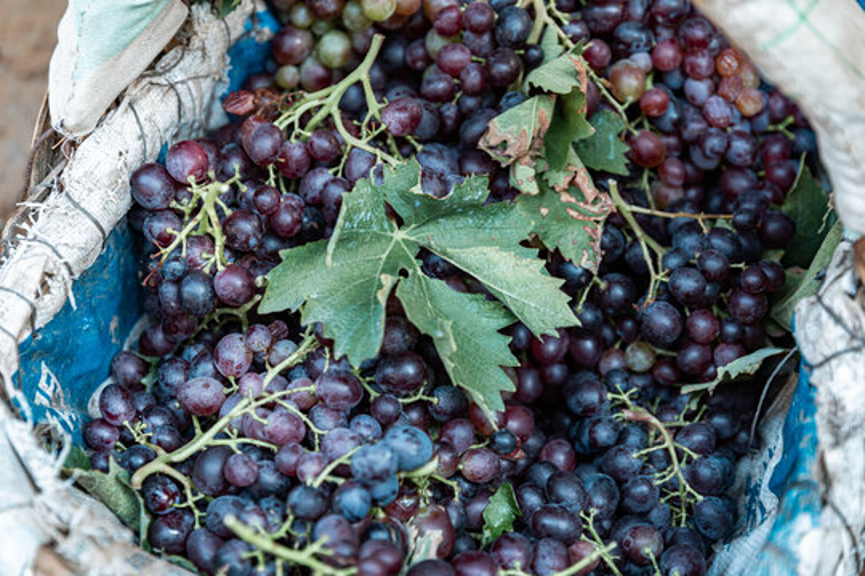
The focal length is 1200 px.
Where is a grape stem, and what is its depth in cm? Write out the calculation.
Position in the image: (226, 420)
Edge pixels: (133, 487), (316, 344)
Size in the image = sqrt((316 - 133)^2 + (487 - 344)^2) = 232 px
True size: about 8.0 cm
Depth = focal length * true size / size in the image = 1200 * 8.0 / 232 = 41.4 cm
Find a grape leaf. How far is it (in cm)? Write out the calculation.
Position in the image: (388, 260)
Edge pixels: (282, 256), (564, 295)
Size in the image = sqrt((564 - 282)^2 + (295 - 256)^2) = 285 px
True size: about 10.5 cm
Depth = focal length * true size / size in the image = 1200 * 10.5 / 285 = 44.2 cm
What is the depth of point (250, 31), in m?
0.520
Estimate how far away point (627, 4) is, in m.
0.515
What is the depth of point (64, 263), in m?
0.433
